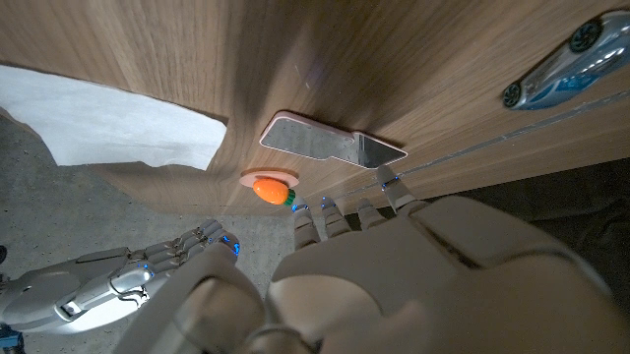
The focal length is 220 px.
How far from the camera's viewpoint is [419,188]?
0.491m

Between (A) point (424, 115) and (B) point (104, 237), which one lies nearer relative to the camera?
(A) point (424, 115)

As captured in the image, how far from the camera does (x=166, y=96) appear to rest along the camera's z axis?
0.545ft

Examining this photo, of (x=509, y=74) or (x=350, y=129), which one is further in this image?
(x=350, y=129)

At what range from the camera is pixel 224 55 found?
0.430ft

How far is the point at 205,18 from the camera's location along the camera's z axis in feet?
0.358

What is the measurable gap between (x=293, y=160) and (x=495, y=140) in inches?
9.61

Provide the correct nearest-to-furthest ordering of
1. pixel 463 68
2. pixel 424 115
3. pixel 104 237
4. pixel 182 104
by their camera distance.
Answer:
pixel 463 68 < pixel 182 104 < pixel 424 115 < pixel 104 237

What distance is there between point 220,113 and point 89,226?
2.701 ft

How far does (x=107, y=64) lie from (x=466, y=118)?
11.15 inches

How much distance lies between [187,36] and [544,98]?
22.6cm

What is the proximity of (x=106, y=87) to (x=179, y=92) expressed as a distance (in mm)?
46

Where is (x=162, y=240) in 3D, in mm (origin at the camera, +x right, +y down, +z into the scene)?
(-523, 188, 778)

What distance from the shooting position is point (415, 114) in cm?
19.9

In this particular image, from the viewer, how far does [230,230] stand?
0.852 m

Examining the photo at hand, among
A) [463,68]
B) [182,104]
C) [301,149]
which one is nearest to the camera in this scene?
[463,68]

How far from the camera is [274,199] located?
1.206ft

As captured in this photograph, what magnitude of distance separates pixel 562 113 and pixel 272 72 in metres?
0.266

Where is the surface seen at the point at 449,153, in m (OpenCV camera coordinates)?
(0.188, -0.036, 0.295)

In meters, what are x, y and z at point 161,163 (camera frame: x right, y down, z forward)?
(-0.193, -0.023, 0.285)

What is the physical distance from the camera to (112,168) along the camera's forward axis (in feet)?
1.034

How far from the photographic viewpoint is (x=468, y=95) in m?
0.176

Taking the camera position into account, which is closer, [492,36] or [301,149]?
[492,36]
